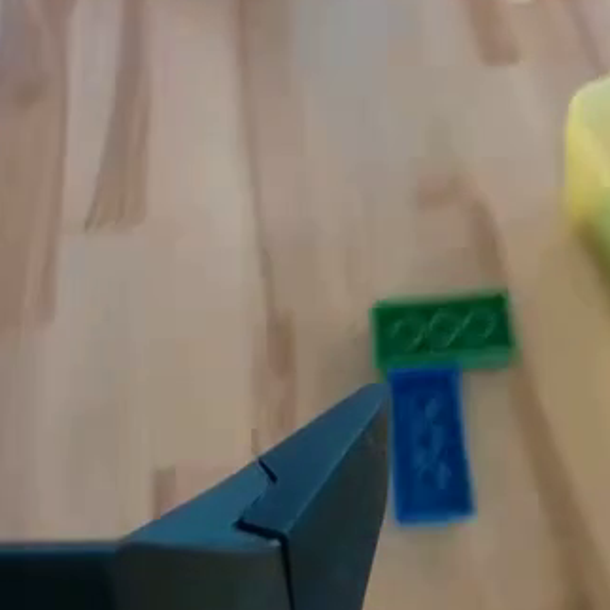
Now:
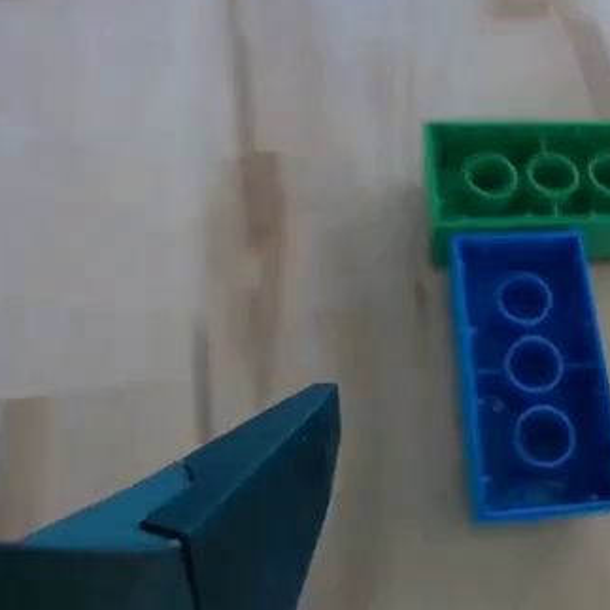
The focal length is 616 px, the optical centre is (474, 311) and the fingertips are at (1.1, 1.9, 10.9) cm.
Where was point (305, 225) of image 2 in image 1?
[307, 359]
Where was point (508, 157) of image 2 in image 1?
[420, 317]
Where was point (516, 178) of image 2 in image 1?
[423, 330]
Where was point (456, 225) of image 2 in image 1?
[389, 361]
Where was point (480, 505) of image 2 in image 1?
[400, 516]
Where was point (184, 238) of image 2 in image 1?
[239, 377]
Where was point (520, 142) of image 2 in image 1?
[426, 307]
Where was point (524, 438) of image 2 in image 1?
[422, 481]
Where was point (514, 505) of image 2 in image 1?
[415, 516]
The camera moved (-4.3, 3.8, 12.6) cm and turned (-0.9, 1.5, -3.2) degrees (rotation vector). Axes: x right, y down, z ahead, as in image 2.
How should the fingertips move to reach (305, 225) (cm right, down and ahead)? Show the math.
In image 1: (307, 359)
Lens distortion: small
With the camera's turn undone = (307, 359) rotated by (0.9, -1.5, 3.2) degrees = (288, 340)
Parallax in y = 340 - 225 = 115 px
Pixels from centre = 340 - 311 = 29 px
Depth = (focal length · move down - pixels from centre · move ahead) / parallax = (616 · 3.8 - 29 · 12.6) / 115 = (2340.8 - 365.4) / 115 = 1975.4 / 115 = 17.2 cm
Right of the camera = (x - centre x) · depth / focal length = (305 - 474) · 17.2 / 616 = -4.7 cm
Down from the camera = (y - centre y) · depth / focal length = (225 - 311) · 17.2 / 616 = -2.4 cm
From the fingertips = (right, down, depth) - fingertips = (-4.7, -2.4, 17.2) - (1.1, 1.9, 10.9) = (-5.8, -4.3, 6.3) cm
Between the fingers? no
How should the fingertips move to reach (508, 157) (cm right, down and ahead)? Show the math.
In image 1: (420, 317)
Lens distortion: small
With the camera's turn undone = (420, 317) rotated by (0.9, -1.5, 3.2) degrees = (404, 304)
Parallax in y = 304 - 157 = 147 px
Pixels from centre = 304 - 311 = -7 px
Depth = (focal length · move down - pixels from centre · move ahead) / parallax = (616 · 3.8 - (-7) · 12.6) / 147 = (2340.8 - (-88.2)) / 147 = 2429 / 147 = 16.5 cm
Right of the camera = (x - centre x) · depth / focal length = (508 - 474) · 16.5 / 616 = 0.9 cm
Down from the camera = (y - centre y) · depth / focal length = (157 - 311) · 16.5 / 616 = -4.1 cm
From the fingertips = (right, down, depth) - fingertips = (0.9, -4.1, 16.5) - (1.1, 1.9, 10.9) = (-0.2, -6.0, 5.6) cm
Between the fingers? no
